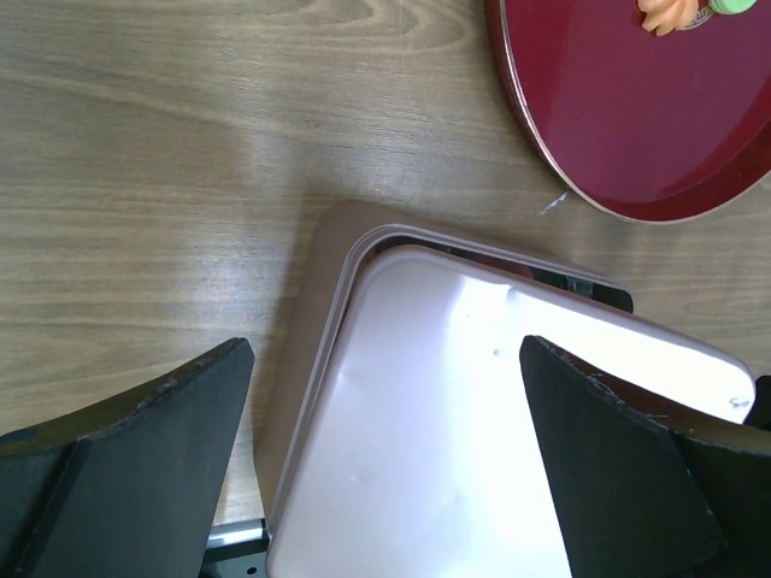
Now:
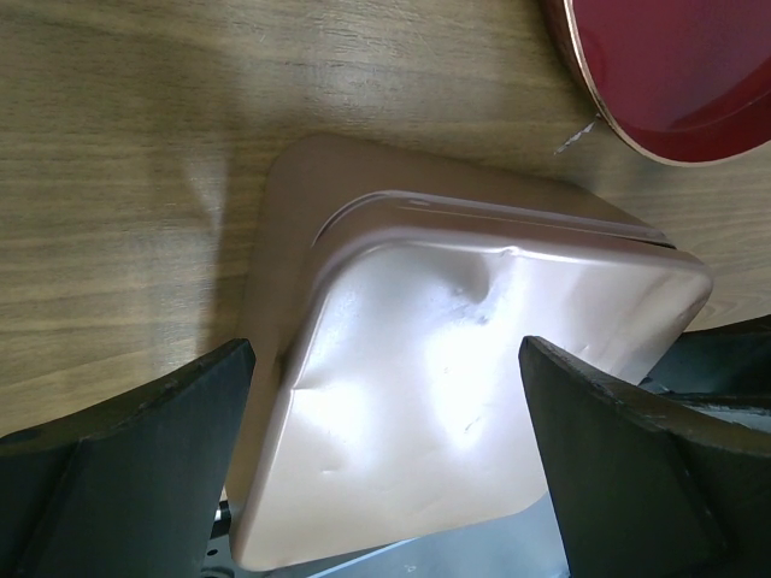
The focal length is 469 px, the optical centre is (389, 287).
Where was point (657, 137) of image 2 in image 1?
[620, 204]
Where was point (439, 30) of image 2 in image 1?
[440, 126]
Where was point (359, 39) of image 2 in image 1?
[386, 131]
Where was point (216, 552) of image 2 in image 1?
[255, 570]
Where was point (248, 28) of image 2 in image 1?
[315, 124]
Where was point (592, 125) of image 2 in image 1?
[565, 195]
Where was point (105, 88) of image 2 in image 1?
[225, 159]
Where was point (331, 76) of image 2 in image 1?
[367, 155]
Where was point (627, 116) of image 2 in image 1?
[592, 187]
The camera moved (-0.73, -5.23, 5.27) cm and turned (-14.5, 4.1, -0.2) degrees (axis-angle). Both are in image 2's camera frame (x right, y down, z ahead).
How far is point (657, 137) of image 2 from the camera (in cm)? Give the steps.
In image 1: (620, 204)
Lens distortion: small
Without the rotation = (620, 204) rotated by (14.5, -4.1, 0.2) degrees = (597, 79)
Disparity in x = 597 - 657 = -60 px
Pixels from centre = 597 - 389 = 208 px
Depth = (focal length * move right - pixels from centre * move ahead) / disparity = (469 * (-0.73) - 208 * 5.27) / (-60) = (-342.37 - 1096.16) / (-60) = -1438.53 / (-60) = 24.0 cm
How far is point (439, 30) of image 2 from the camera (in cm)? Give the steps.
In image 1: (440, 126)
Lens distortion: small
Without the rotation = (440, 126) rotated by (14.5, -4.1, 0.2) degrees = (411, -21)
Disparity in y = -21 - 30 = -51 px
Pixels from centre = -21 - 287 = -308 px
Depth = (focal length * move down - pixels from centre * move ahead) / disparity = (469 * (-5.23) - (-308) * 5.27) / (-51) = (-2452.87 - (-1623.16)) / (-51) = -829.71 / (-51) = 16.3 cm
